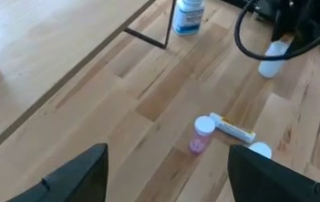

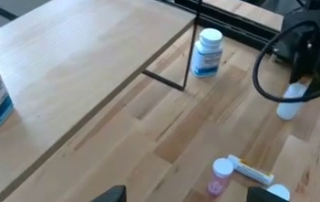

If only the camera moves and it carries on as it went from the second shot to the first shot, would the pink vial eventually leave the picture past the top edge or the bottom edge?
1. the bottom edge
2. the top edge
2
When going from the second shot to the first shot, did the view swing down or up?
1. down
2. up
1
